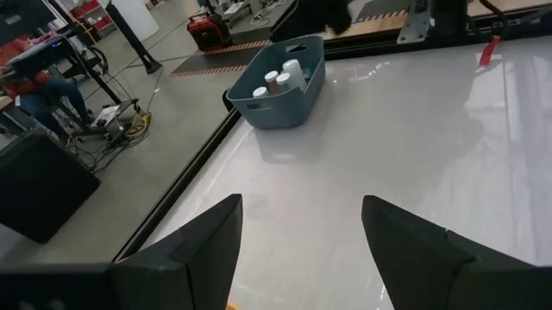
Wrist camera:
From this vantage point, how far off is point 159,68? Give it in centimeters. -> Around 411.5 cm.
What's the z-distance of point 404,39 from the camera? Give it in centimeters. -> It's 53.6 cm away.
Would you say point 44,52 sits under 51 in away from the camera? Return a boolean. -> false
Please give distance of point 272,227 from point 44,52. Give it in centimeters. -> I'd say 328.5 cm.
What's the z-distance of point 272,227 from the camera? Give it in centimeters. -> Estimated at 36.8 cm.
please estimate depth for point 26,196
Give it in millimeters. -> Depth: 1958 mm.
